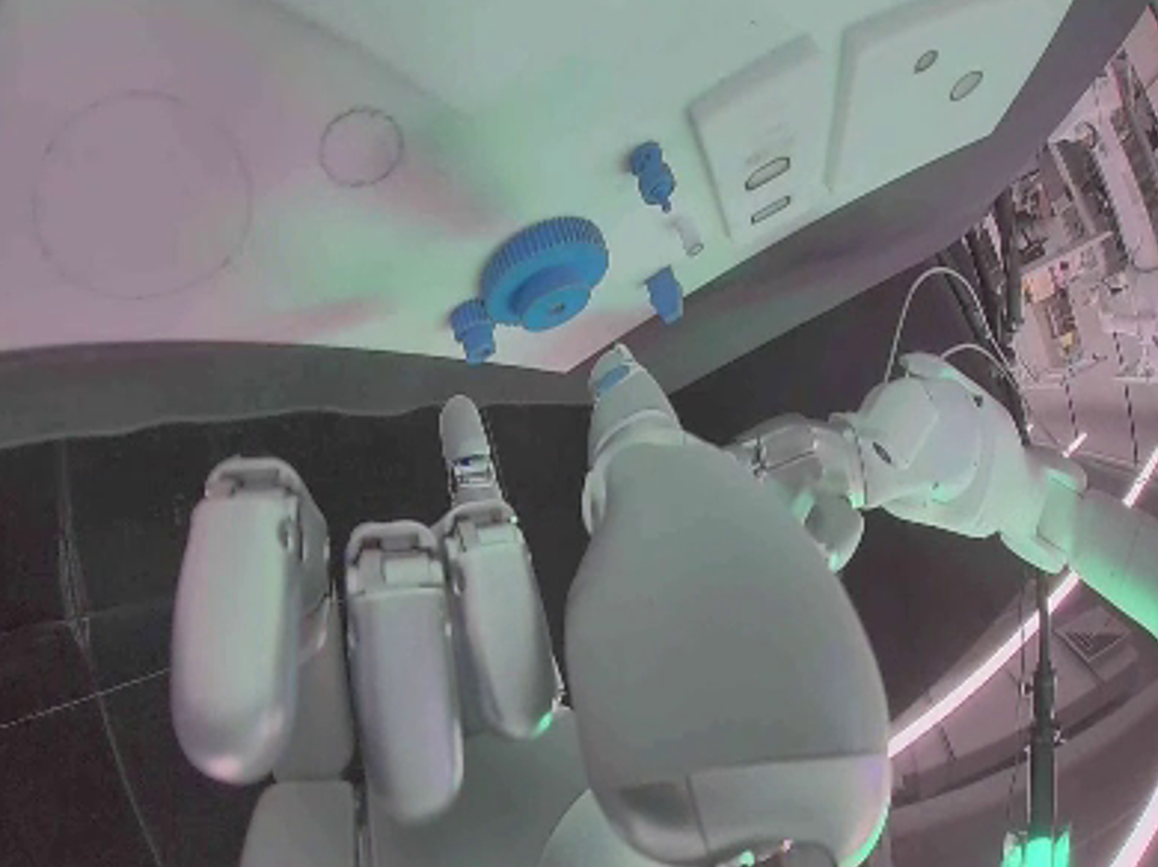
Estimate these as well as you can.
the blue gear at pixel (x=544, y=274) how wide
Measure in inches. 2.1 inches
